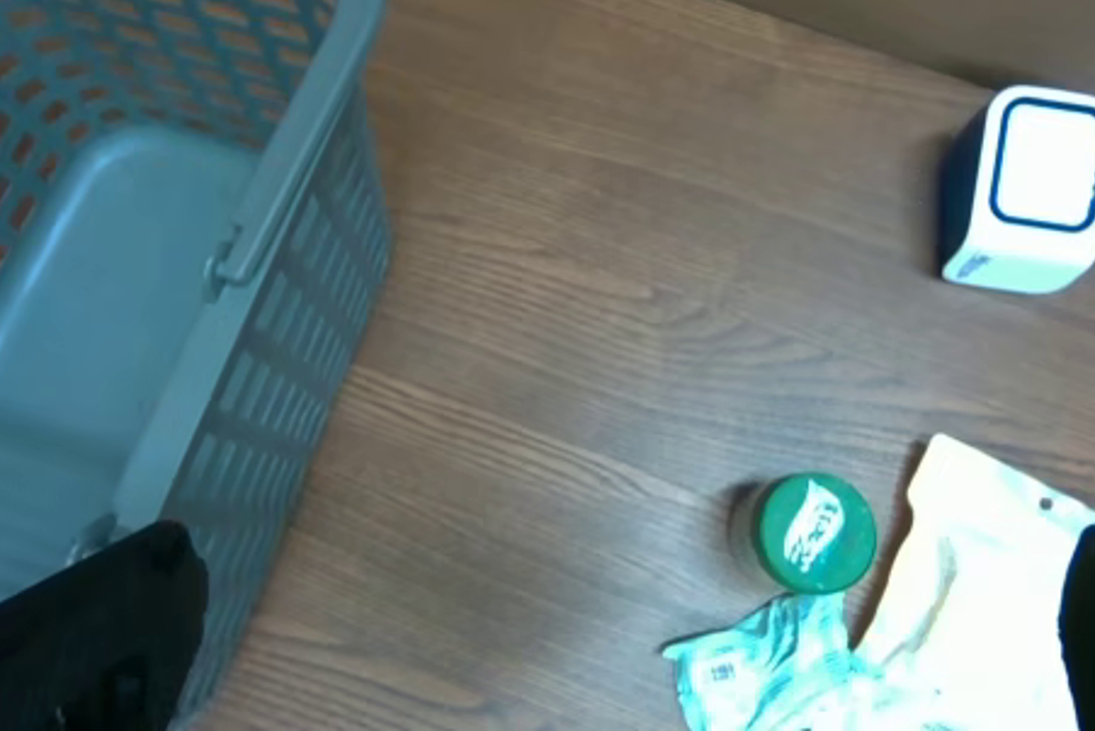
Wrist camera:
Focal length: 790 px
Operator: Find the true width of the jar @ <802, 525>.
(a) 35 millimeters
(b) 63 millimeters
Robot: b
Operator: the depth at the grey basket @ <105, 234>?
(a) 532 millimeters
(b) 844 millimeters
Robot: a
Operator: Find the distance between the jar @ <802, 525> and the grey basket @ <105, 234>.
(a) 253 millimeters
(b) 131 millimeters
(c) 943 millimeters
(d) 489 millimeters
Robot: d
